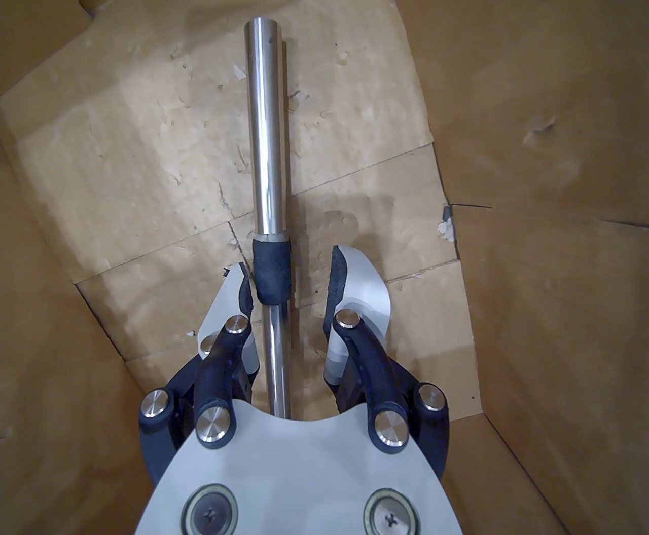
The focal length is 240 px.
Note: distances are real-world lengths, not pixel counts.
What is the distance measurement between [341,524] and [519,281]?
95mm

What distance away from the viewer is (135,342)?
0.152 m

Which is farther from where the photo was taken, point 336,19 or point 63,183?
point 63,183

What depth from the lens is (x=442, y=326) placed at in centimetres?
14.3

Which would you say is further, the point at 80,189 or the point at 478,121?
the point at 80,189

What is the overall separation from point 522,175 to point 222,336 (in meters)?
0.111

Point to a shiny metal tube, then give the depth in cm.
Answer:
(265, 126), 9.8 cm

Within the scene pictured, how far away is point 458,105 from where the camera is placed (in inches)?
3.42

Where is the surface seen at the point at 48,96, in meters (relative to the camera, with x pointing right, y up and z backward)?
(-0.132, 0.085, -0.112)

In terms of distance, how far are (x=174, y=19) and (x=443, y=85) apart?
0.122 meters

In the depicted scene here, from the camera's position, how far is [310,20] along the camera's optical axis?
101mm

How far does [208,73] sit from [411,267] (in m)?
0.139

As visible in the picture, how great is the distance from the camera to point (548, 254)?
0.069m

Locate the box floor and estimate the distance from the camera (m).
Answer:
[152,152], 0.119 m

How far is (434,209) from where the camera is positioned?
0.124m

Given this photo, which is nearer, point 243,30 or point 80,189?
point 243,30

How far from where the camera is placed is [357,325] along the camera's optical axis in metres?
0.085

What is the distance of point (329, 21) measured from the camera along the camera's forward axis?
101 millimetres

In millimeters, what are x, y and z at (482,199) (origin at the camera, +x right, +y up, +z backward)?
(70, 25, -93)
